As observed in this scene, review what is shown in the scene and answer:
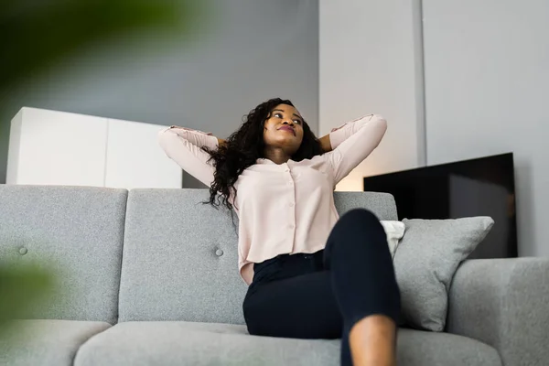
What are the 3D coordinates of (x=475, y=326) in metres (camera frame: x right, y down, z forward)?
(0.50, 0.36, 1.39)

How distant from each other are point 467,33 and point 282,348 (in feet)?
9.23

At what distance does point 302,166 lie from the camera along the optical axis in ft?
6.21

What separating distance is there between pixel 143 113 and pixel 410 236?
2762 mm

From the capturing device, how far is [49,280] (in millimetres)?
214

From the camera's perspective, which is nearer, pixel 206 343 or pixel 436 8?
pixel 206 343

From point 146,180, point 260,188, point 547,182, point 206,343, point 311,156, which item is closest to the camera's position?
point 206,343

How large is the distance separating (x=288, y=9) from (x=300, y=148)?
2850 millimetres

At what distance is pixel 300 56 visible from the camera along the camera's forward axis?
186 inches

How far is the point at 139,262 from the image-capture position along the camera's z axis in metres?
1.77

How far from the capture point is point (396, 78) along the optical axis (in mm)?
3955

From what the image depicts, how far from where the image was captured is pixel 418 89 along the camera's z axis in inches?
149

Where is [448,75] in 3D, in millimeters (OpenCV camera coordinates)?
(1118, -690, 3566)

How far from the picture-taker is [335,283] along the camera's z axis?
1142 millimetres

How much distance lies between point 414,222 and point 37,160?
7.57 ft

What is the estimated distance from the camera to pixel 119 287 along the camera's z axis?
5.82 feet

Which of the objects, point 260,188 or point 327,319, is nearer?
point 327,319

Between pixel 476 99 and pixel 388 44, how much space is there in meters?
0.97

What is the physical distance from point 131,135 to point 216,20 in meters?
3.33

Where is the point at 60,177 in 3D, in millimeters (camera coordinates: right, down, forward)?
(-1252, -35, 3256)

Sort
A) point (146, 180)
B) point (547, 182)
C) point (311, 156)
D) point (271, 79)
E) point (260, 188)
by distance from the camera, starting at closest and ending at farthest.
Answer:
point (260, 188) < point (311, 156) < point (547, 182) < point (146, 180) < point (271, 79)

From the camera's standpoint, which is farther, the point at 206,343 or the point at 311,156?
the point at 311,156

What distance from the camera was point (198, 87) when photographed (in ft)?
13.9
